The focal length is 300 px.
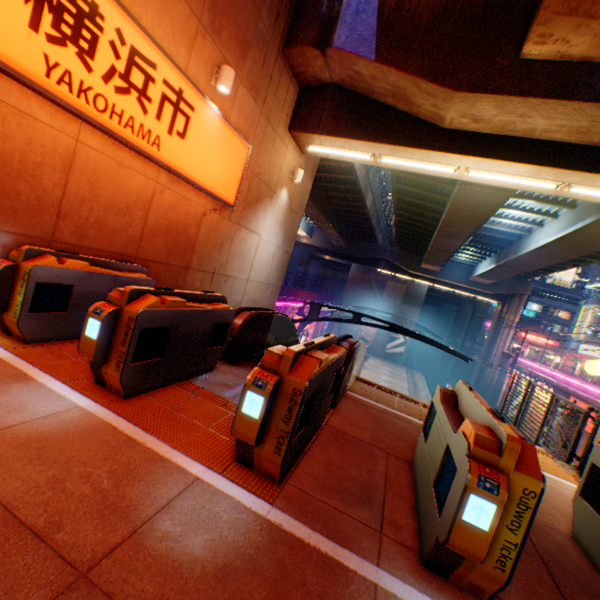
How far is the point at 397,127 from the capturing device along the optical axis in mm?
8422

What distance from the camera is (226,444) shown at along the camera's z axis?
307cm

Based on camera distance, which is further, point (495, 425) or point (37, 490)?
point (495, 425)

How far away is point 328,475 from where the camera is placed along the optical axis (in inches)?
122

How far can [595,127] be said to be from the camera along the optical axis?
6449 millimetres

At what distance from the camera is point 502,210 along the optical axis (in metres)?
16.9

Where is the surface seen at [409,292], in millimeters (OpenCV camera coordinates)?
(16963, -1238, 46594)

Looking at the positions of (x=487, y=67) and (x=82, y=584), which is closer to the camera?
(x=82, y=584)

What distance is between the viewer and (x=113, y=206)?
5082 millimetres

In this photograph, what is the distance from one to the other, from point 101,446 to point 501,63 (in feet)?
31.1

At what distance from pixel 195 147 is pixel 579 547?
815 centimetres

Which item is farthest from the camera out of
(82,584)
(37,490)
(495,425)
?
(495,425)

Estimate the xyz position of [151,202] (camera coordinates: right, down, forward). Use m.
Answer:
(-2.83, -1.87, 5.72)

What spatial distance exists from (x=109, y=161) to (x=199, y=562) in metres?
5.39

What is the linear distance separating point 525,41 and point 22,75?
847 centimetres

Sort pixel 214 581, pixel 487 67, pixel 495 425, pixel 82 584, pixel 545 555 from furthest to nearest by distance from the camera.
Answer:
pixel 487 67, pixel 545 555, pixel 495 425, pixel 214 581, pixel 82 584

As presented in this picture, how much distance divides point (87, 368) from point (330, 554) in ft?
11.1

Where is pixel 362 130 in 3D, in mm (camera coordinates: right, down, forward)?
(1813, -4922, 8727)

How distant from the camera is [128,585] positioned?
162 centimetres

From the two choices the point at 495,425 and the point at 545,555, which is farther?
the point at 545,555

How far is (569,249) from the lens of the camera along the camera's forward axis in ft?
53.3

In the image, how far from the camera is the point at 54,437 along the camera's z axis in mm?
2482

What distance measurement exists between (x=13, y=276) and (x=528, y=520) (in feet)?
18.6
